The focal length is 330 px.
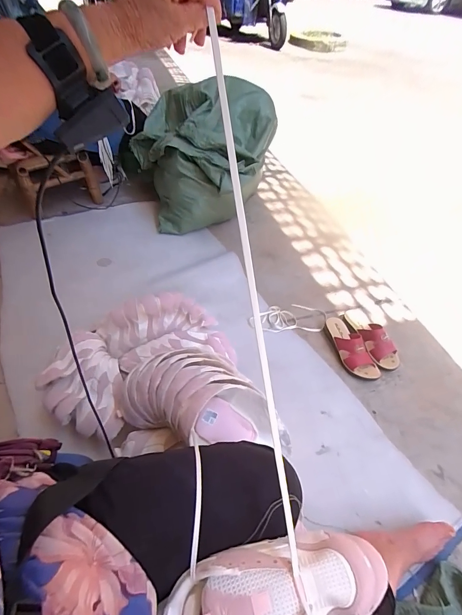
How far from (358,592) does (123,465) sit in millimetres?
288

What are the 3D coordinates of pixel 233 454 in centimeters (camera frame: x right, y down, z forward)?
(0.3, 20.4, 45.7)

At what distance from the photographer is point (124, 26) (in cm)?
30.6

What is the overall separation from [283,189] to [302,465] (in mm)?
1323

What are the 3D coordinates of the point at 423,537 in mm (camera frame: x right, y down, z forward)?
(371, 441, 633)

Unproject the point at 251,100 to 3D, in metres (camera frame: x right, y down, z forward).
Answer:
(0.085, -0.859, 1.358)

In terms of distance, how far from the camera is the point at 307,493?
74.8cm

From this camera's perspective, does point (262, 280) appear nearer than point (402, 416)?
No

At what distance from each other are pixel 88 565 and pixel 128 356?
561mm

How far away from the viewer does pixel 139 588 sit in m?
0.330

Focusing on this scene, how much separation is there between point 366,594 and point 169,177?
128.0 cm

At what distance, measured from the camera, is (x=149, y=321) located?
2.789 ft

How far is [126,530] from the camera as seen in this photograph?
350 millimetres

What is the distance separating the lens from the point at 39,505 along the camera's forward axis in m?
0.291

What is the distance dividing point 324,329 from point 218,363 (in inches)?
19.69

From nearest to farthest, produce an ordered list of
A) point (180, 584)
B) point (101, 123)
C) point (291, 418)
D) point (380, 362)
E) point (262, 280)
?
point (101, 123), point (180, 584), point (291, 418), point (380, 362), point (262, 280)

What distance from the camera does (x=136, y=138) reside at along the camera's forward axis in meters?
1.324

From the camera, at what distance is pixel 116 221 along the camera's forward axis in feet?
4.573

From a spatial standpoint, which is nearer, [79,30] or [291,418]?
[79,30]

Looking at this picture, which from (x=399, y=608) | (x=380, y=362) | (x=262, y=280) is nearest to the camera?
(x=399, y=608)

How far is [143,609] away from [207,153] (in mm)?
1182

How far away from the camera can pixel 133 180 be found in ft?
5.155
